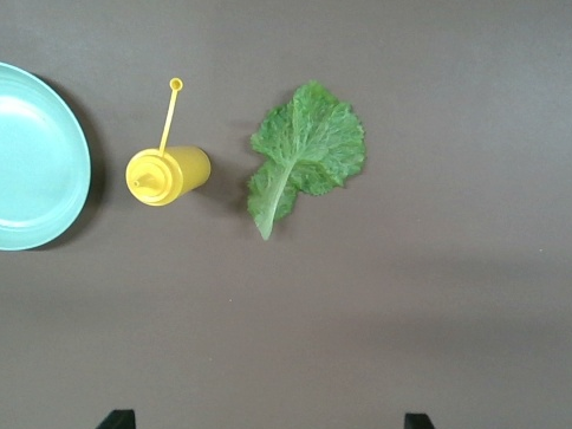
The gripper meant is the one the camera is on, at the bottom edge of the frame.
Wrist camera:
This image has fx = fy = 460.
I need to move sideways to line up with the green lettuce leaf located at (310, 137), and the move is 2 cm to the right.
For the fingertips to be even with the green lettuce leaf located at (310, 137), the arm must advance 35 cm.
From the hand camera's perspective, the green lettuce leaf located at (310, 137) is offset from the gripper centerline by 15 cm up.
